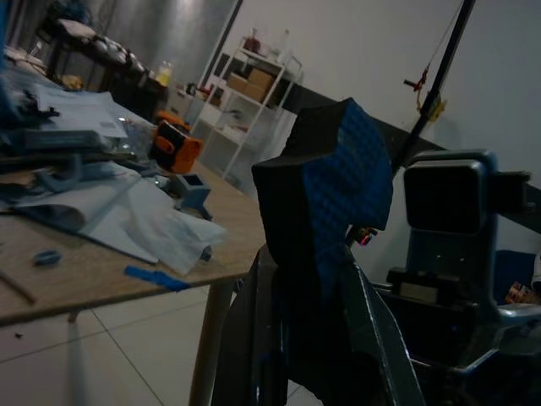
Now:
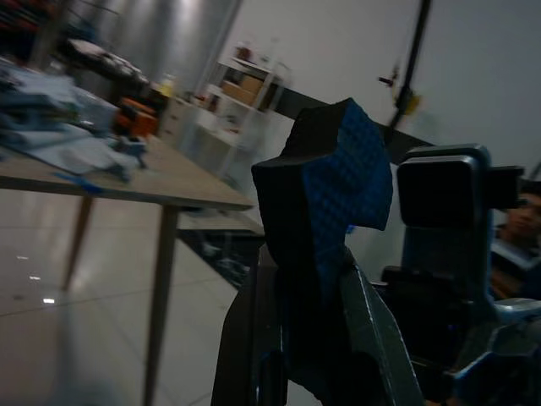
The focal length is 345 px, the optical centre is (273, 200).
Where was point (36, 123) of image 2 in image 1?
[82, 173]
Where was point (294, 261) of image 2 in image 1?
on the gripper
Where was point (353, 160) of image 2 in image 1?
on the gripper
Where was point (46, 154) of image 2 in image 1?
[106, 227]
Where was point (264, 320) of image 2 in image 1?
on the gripper
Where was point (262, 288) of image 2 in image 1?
on the gripper
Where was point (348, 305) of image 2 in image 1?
on the gripper
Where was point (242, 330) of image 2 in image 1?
on the gripper
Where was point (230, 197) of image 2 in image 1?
hidden
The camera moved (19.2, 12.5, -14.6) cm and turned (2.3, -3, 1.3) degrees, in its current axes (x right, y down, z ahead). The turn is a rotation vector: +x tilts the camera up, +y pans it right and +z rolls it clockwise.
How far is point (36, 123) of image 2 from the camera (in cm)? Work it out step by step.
Same point in image 1: (82, 173)
Lens distortion: small
With the camera's turn undone = (82, 173) rotated by (-2.3, 3, -1.3) degrees = (105, 191)
Disparity in x = 105 - 36 = 69 px
Pixels from centre = 105 - 273 = -168 px
Depth = (focal length * move right - pixels from centre * move ahead) / disparity = (345 * 19.2 - (-168) * (-14.6)) / 69 = (6624 - 2452.8) / 69 = 4171.2 / 69 = 60.5 cm
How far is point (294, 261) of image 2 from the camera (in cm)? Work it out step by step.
Same point in image 1: it moves with the camera, so can't triangulate
Depth ≈ 7.3 cm
